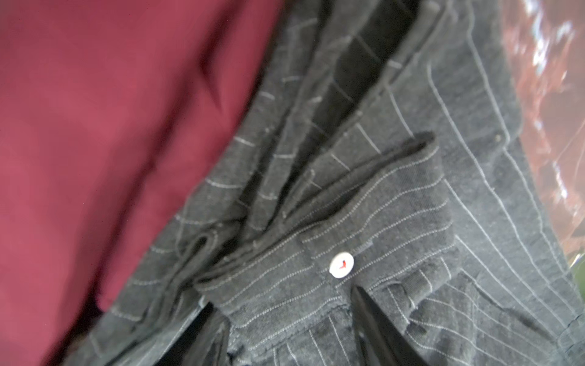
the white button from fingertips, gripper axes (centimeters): 2 right, 2 up, 0 back
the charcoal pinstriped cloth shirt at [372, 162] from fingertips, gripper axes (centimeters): 3 right, 6 up, 1 forward
